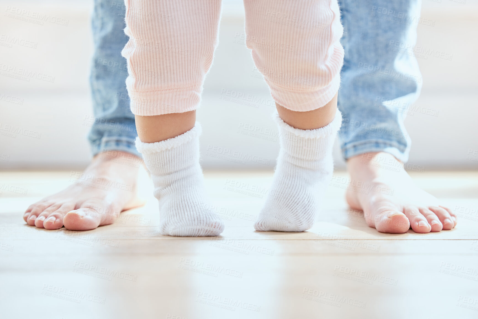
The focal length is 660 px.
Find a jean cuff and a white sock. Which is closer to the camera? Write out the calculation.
Jean cuff: pixel (375, 148), depth ≈ 74.8 cm
White sock: pixel (298, 177), depth ≈ 66.2 cm
Depths: 66.2 < 74.8
Closer to the camera: white sock
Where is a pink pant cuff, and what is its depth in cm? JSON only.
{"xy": [305, 97], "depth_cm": 61.1}
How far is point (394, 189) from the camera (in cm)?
70.2
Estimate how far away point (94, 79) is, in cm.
79.4
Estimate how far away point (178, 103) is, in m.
0.616
